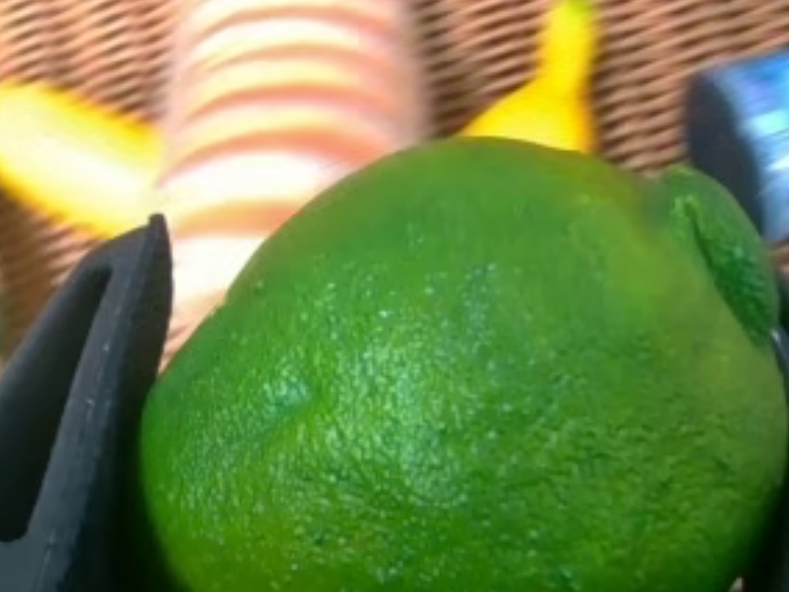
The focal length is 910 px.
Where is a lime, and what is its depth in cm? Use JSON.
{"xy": [454, 462], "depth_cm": 8.1}
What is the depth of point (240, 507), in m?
0.09
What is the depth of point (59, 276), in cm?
27.9
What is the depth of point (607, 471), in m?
0.08
